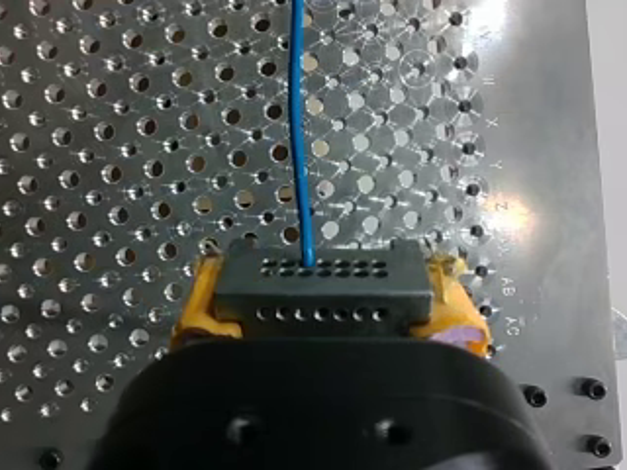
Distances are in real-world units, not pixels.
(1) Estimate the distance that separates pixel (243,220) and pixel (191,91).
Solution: The Euclidean distance from pixel (243,220) to pixel (191,91) measures 0.068 metres.
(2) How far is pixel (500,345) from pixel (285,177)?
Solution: The real-world distance between pixel (500,345) and pixel (285,177) is approximately 0.142 metres.
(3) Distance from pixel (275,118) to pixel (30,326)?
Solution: The real-world distance between pixel (30,326) and pixel (275,118) is approximately 0.160 metres.
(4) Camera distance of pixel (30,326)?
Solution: The range from the camera to pixel (30,326) is 0.297 metres.
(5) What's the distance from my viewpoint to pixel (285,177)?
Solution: The distance between the lens and pixel (285,177) is 0.300 metres.
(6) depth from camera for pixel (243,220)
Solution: From the lens, pixel (243,220) is about 0.300 metres away.
